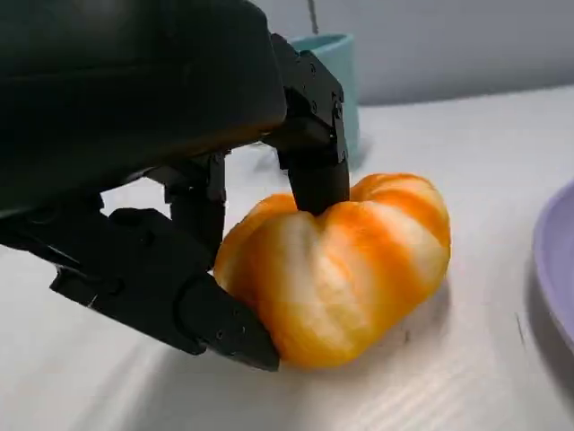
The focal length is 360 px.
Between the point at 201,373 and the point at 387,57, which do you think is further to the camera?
the point at 387,57

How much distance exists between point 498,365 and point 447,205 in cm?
10.4

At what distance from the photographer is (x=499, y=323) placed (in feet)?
0.47

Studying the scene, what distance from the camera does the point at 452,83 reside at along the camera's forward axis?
0.36 m

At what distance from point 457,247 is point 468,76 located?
0.815 ft

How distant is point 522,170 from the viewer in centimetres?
22.1

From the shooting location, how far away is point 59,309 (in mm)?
225

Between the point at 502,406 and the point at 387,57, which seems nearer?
the point at 502,406

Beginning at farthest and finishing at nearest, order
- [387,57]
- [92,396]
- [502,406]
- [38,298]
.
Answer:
[387,57]
[38,298]
[92,396]
[502,406]

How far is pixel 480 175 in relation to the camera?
228 mm

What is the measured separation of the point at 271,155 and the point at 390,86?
15.7 centimetres

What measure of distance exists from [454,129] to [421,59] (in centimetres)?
11.4

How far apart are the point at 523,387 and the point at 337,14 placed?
1.158ft

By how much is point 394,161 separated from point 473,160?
5.5 cm

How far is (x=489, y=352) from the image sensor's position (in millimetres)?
136

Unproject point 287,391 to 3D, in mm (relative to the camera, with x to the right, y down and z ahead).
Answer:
(-2, 71, 143)

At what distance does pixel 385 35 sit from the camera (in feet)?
1.15

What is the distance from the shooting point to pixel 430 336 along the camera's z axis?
14.8cm

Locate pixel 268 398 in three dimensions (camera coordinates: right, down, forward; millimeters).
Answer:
(-9, 74, 143)

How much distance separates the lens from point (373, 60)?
369 millimetres

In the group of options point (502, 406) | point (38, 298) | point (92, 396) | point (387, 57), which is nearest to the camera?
point (502, 406)

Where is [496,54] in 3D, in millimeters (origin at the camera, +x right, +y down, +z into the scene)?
(196, -157, 335)

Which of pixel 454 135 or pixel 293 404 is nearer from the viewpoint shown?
pixel 293 404
